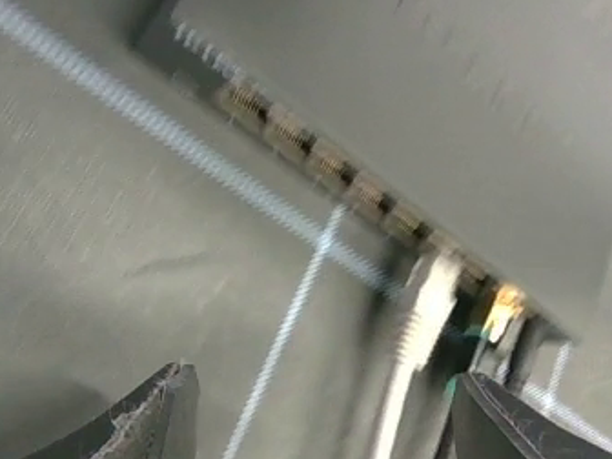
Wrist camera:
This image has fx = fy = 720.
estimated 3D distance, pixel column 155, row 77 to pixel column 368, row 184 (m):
0.060
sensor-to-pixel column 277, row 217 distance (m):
0.196
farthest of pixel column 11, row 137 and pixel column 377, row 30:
pixel column 377, row 30
